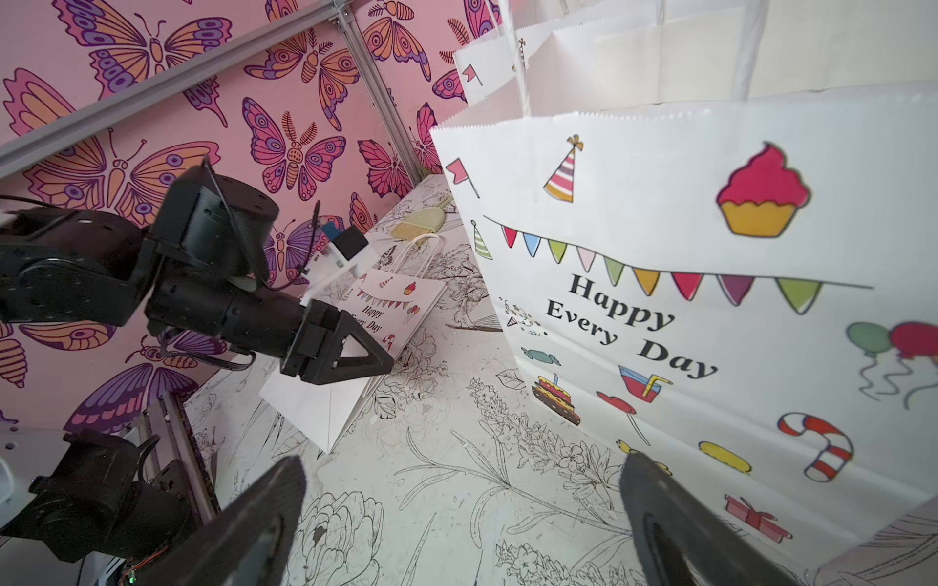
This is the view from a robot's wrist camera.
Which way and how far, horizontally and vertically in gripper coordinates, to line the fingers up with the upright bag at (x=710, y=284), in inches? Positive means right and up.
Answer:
[+3.7, +1.3]
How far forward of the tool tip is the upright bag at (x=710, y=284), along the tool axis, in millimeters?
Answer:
51
